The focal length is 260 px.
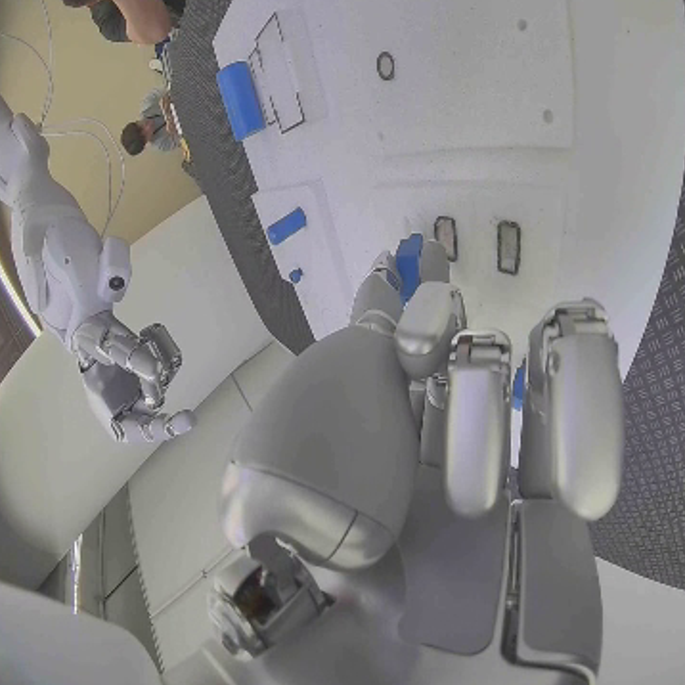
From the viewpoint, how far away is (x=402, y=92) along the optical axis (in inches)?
3.98

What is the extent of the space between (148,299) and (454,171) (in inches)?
53.11

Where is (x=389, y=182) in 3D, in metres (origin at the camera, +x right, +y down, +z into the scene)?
(0.027, -0.076, 0.141)

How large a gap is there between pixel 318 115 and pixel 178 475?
1377 millimetres

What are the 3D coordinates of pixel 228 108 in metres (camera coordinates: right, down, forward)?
(-0.107, -0.163, 0.183)

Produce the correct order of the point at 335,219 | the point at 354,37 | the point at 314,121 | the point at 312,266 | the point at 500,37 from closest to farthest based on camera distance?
the point at 500,37, the point at 354,37, the point at 314,121, the point at 335,219, the point at 312,266

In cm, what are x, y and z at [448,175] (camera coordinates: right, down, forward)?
(5.2, -6.6, 11.1)

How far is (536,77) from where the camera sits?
5.7 cm

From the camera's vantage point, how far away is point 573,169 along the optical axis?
6.7 centimetres

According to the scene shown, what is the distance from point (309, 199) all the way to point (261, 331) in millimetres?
1374

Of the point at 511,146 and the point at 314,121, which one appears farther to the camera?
the point at 314,121

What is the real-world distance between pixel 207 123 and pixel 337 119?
1.004 ft

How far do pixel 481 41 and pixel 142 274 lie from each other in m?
1.37

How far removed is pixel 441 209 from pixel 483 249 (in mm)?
28

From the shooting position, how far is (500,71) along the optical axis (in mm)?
65

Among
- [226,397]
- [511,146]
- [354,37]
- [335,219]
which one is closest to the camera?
[511,146]

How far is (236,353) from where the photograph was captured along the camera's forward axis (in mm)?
1425

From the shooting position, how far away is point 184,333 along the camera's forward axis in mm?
1190

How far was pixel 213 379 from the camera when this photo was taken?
1358 millimetres

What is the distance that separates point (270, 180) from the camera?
24.8 cm

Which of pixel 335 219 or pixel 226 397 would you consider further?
pixel 226 397

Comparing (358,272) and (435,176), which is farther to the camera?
(358,272)

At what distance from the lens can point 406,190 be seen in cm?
13.5
